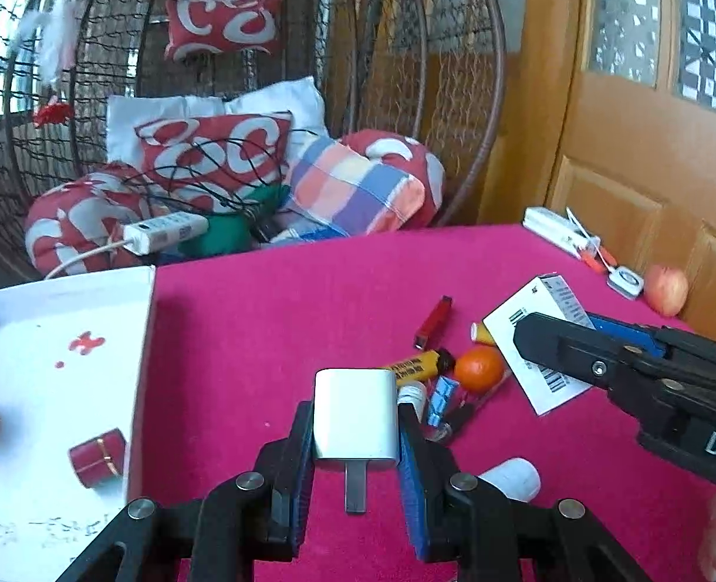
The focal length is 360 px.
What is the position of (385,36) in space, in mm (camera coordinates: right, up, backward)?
(75, 695, -805)

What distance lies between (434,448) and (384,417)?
1.7cm

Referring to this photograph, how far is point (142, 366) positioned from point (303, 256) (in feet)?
0.85

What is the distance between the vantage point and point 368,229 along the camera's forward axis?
0.55 meters

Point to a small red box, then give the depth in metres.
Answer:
(98, 458), 0.157 metres

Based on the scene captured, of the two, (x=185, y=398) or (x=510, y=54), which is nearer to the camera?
(x=185, y=398)

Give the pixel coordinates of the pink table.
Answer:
[270,320]

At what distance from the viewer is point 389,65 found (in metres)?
0.80

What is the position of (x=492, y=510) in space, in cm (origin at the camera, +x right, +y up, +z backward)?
(2.9, -4.6, -6.3)

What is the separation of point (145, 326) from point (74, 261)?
0.725ft

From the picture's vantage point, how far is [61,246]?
1.131 ft

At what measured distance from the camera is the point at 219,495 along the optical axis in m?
0.07

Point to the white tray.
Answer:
[30,414]

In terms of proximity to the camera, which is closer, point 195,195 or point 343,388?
point 343,388

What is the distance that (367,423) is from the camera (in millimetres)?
97

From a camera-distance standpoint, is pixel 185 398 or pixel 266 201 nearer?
pixel 185 398

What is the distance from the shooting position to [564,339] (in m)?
0.11

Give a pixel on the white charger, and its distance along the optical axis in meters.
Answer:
(355, 419), 0.098 meters

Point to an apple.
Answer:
[665,291]

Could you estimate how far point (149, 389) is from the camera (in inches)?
9.62

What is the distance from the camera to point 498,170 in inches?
29.27

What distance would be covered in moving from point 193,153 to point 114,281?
0.51 metres
